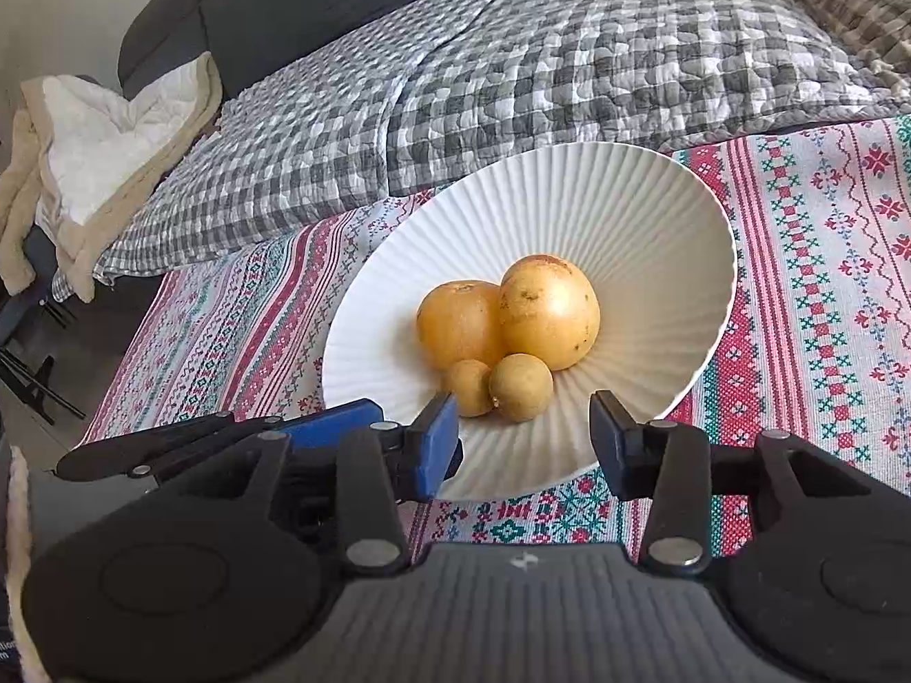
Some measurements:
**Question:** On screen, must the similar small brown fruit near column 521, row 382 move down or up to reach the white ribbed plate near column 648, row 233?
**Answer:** up

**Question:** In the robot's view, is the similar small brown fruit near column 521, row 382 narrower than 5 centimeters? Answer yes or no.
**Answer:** yes

